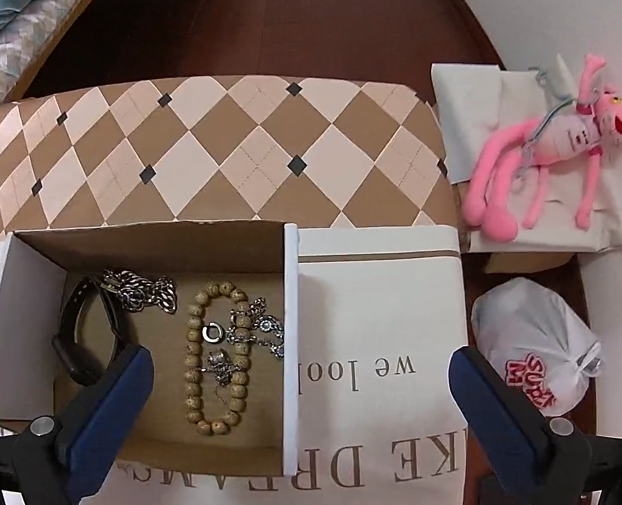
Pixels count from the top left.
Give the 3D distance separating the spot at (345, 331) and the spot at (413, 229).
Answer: 9.0 cm.
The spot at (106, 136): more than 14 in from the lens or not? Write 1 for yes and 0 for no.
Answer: 0
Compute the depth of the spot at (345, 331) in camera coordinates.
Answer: 22.8 cm.
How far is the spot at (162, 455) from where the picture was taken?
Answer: 15.4 cm.
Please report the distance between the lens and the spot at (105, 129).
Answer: 28.5 cm.
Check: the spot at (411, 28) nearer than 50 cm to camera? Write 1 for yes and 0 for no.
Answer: 0
